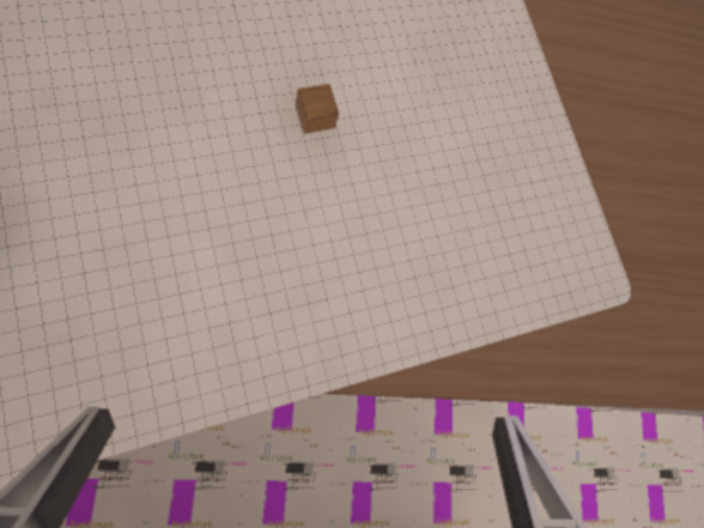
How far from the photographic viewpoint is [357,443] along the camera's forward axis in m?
1.097

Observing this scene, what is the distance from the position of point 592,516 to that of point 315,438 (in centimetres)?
67.1

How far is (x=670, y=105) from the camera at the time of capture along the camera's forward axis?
1.412ft

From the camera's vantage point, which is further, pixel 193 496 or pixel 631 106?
pixel 193 496

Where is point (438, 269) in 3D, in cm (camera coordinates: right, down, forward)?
(6.2, 0.3, 35.7)

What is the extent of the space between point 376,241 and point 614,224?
0.197 m

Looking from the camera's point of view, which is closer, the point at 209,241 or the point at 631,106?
the point at 209,241

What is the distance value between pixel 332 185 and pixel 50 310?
19.2cm

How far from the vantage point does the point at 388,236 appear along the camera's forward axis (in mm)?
357

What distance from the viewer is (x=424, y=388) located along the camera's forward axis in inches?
13.26

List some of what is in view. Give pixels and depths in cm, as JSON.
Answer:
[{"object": "block", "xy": [316, 108], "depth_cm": 34.3}]

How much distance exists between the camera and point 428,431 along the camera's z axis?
3.700 feet

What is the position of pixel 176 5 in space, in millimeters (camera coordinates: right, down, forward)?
(-127, -188, 369)

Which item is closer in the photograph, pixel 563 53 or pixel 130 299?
pixel 130 299

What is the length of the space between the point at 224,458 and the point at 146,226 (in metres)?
0.841

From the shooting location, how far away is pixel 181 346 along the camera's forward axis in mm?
317

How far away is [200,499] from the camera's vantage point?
3.359ft

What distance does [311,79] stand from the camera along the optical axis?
37.4 cm
